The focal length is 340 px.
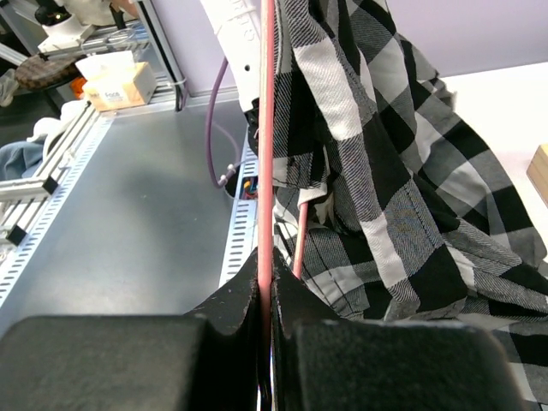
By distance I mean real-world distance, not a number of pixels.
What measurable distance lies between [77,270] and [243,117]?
41.1 centimetres

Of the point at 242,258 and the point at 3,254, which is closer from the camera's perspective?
the point at 242,258

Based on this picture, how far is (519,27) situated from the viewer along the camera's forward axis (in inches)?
25.04

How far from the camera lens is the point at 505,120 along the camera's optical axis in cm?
53.8

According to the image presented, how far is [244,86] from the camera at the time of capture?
1.400 ft

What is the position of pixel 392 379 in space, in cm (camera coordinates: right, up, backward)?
(1.1, -1.6, -3.1)

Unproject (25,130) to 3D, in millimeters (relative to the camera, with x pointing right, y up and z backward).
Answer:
(-1771, 554, -2361)

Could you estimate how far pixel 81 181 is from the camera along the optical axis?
65.8 cm

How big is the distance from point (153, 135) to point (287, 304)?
0.703 m

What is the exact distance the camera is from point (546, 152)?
41.6 centimetres

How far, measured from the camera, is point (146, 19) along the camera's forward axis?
64.8 centimetres

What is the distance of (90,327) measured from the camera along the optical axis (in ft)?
0.110

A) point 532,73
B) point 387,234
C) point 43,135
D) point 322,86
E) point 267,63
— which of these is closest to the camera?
point 267,63

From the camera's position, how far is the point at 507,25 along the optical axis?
63.4 cm

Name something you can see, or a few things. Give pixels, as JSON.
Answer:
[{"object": "hanger", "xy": [266, 128]}]

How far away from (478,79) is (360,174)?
0.634m

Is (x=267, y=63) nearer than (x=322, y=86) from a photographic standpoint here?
Yes

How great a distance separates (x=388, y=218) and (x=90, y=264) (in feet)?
1.634
